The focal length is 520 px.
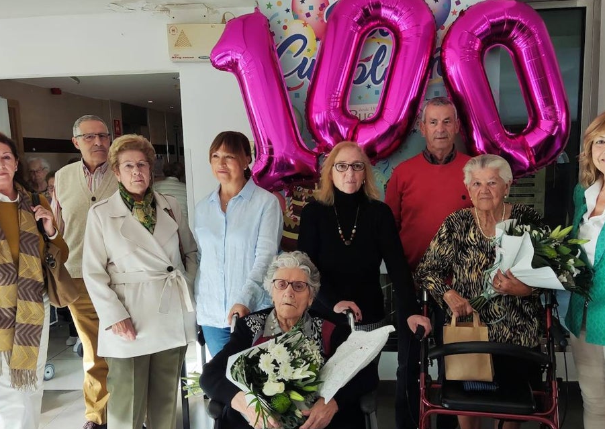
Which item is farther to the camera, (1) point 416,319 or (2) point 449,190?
(2) point 449,190

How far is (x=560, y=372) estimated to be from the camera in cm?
352

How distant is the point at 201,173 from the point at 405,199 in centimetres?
153

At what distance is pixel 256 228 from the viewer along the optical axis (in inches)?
89.5

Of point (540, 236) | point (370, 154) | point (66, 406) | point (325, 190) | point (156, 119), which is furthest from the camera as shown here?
point (156, 119)

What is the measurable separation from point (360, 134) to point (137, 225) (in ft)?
4.04

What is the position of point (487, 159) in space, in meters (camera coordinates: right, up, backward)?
(0.76, 0.23, -2.13)

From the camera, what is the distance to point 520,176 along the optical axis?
9.22 feet

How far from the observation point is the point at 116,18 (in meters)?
3.60

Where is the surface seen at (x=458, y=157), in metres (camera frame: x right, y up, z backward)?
(0.78, 0.28, -2.59)

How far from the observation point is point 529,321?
2096mm

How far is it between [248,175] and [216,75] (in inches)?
52.3

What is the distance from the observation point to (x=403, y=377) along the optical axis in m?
2.58

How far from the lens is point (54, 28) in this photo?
3663mm

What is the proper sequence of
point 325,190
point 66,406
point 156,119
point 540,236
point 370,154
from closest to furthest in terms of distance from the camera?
point 540,236, point 325,190, point 370,154, point 66,406, point 156,119

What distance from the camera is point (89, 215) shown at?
2272 millimetres

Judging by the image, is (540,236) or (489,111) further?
(489,111)

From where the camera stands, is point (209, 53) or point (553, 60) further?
point (209, 53)

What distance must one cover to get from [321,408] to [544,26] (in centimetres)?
223

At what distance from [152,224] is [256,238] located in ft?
1.54

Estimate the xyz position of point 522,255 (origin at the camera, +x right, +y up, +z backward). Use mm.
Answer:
(820, -153, -1921)

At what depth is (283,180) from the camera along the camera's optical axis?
9.37ft

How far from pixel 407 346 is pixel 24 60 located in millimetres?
3238
